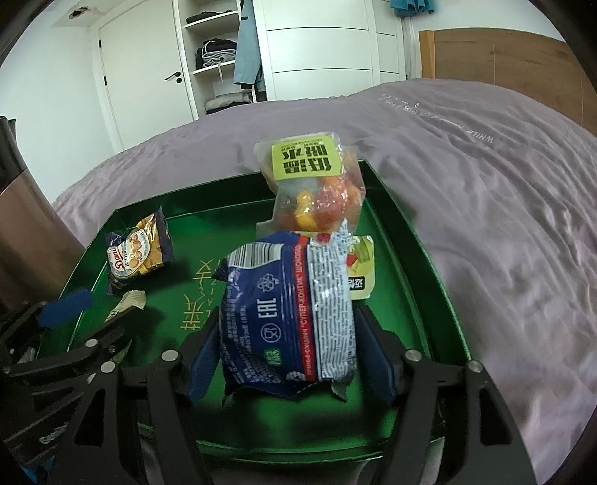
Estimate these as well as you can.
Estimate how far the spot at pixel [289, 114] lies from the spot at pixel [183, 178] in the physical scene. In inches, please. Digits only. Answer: 13.8
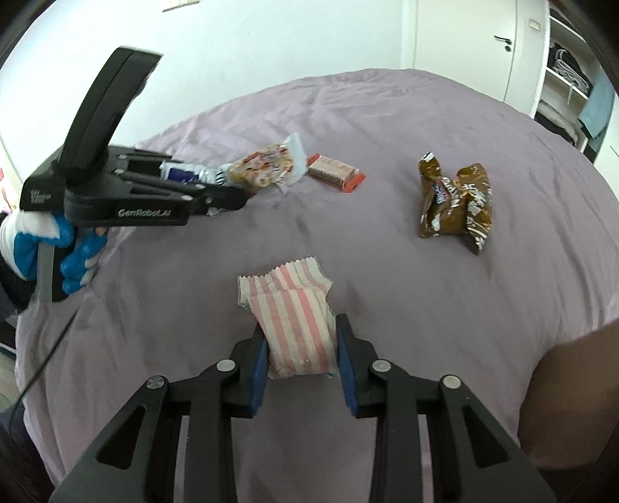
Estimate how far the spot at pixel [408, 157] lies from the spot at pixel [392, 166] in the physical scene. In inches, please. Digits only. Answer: 1.3
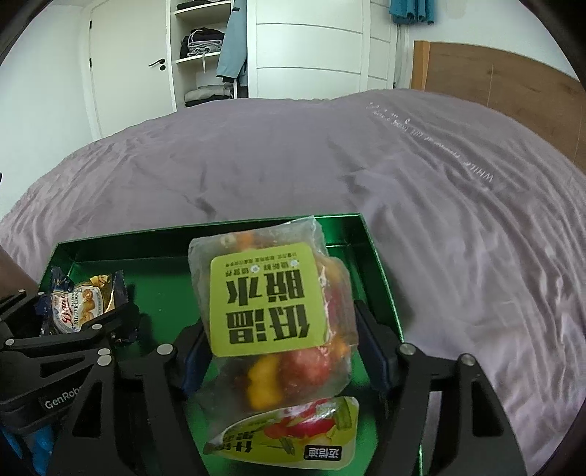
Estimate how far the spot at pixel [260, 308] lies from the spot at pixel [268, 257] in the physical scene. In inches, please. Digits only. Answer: 0.8
